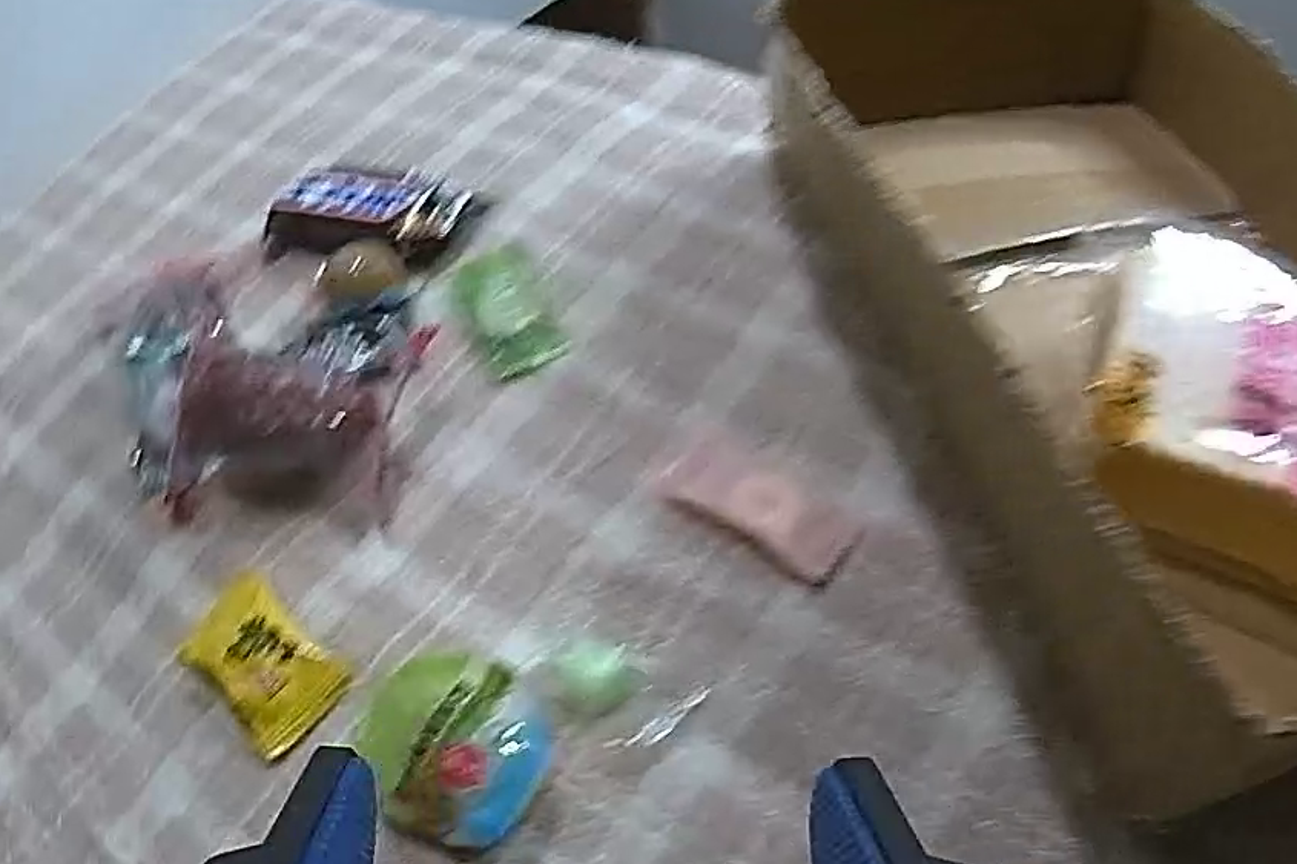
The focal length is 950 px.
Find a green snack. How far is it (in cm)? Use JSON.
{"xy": [465, 746], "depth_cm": 18.4}
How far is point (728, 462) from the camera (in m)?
0.236
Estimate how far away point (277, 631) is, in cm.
21.8
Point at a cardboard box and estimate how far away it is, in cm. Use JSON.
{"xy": [976, 424], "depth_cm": 19.7}
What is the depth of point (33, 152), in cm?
38.7
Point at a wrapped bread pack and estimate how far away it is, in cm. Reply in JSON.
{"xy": [1287, 424], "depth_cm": 17.3}
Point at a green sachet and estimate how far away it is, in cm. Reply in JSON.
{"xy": [511, 309], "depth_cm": 27.2}
